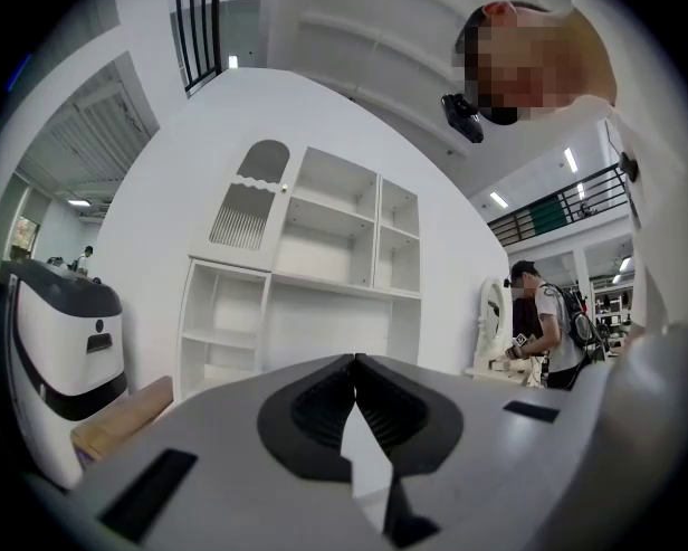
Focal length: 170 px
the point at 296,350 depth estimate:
80.7 cm
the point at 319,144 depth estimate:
104.1 cm
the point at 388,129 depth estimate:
138.4 cm
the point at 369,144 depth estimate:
121.4 cm
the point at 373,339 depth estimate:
95.3 cm
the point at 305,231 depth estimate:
88.3 cm
